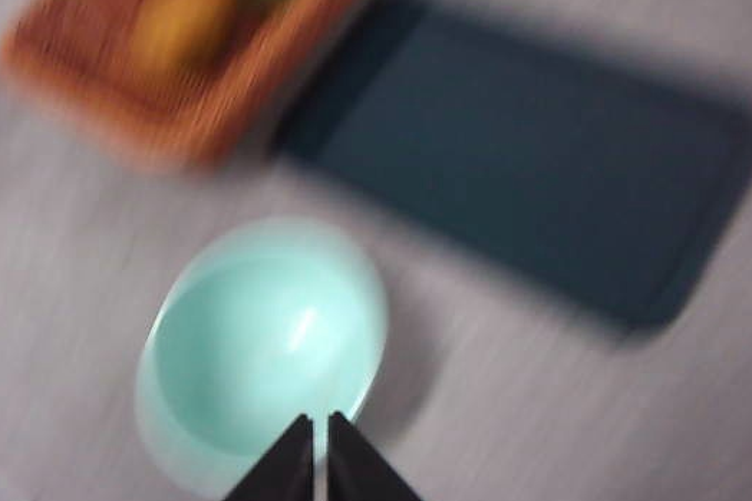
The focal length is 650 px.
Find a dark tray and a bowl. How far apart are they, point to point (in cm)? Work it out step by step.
Dark tray: pixel (536, 154), depth: about 39.1 cm
Bowl: pixel (263, 348), depth: about 37.2 cm
Offset in the image plane: about 19.9 cm
Depth offset = 39.1 - 37.2 = 1.9 cm
Straight-line distance = sqrt(offset in the image plane^2 + depth offset^2) = sqrt(19.9^2 + 1.9^2) = 20.0 cm
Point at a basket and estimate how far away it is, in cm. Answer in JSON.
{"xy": [191, 95], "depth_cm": 46.8}
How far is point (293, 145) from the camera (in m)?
0.43
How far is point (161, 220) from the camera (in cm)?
43.6
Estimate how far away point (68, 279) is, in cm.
43.0
